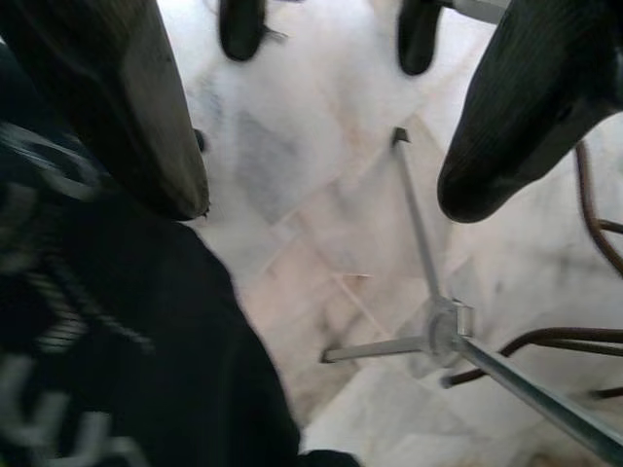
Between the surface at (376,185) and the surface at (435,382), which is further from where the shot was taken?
the surface at (435,382)
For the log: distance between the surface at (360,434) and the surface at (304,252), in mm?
about 441 mm
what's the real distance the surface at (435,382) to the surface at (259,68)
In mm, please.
about 727 mm
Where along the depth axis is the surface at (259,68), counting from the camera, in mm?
about 603 mm
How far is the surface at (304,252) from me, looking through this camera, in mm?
about 702 mm
